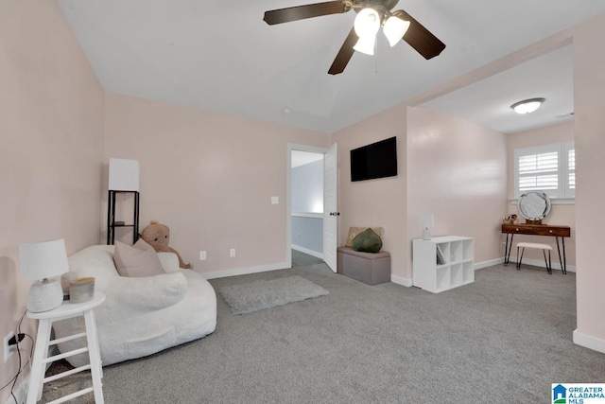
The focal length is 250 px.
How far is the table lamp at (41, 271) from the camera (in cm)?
117.7
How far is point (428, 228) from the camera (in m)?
3.34
